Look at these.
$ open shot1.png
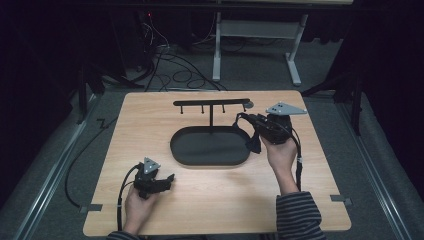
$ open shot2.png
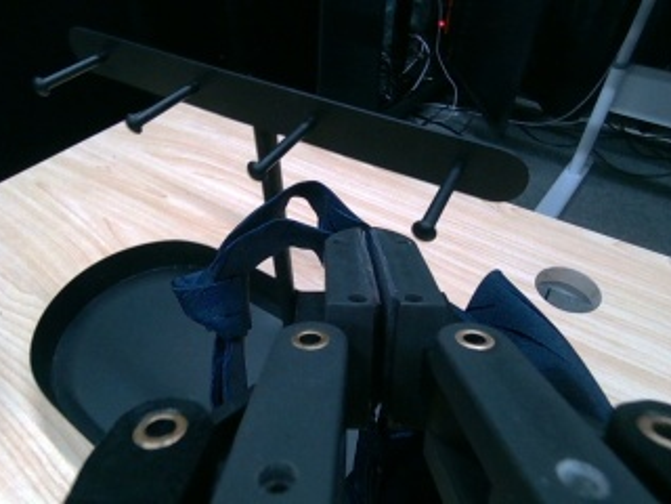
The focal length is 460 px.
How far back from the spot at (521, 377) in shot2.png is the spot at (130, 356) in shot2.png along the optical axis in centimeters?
26.3 cm more distance.
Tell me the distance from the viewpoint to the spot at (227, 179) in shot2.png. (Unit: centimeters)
48.8 cm, roughly.
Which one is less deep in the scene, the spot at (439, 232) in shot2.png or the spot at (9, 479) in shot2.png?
Pretty sure it's the spot at (9, 479) in shot2.png.
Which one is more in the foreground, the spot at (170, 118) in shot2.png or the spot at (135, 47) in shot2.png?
The spot at (135, 47) in shot2.png, it seems.
